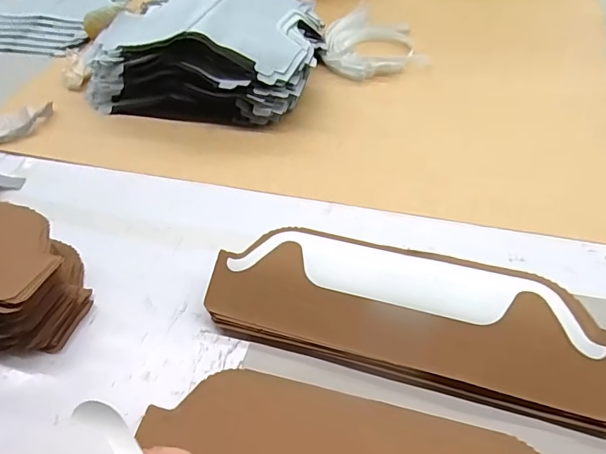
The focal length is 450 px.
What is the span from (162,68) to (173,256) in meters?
0.342

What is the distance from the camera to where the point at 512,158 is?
27.21 inches

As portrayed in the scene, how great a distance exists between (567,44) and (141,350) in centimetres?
90.7

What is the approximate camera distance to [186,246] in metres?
0.595

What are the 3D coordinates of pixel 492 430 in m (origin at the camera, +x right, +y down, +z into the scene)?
(0.175, 0.190, 0.432)

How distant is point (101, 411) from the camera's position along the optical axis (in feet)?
0.922

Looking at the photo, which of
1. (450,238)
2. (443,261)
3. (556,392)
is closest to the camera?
(556,392)

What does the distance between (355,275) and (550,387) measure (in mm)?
211

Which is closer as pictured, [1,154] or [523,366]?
[523,366]

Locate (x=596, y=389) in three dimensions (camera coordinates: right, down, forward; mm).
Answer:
(266, 150, 435)

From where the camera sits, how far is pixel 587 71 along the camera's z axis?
32.99 inches

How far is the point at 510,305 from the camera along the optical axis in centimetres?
47.7

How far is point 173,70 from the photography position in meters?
0.739

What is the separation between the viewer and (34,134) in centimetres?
77.2

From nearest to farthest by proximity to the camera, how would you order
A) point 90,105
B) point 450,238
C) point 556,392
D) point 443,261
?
point 556,392
point 443,261
point 450,238
point 90,105

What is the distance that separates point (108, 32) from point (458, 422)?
82.1cm

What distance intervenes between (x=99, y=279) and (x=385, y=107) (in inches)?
20.59

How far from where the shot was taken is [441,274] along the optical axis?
0.505m

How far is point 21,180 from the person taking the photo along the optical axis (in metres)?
0.674

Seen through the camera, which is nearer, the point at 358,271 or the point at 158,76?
the point at 358,271

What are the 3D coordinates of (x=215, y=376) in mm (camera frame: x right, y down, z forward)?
(-93, 158, 464)

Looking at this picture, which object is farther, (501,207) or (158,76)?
(158,76)

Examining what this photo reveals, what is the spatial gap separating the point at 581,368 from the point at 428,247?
20.4cm
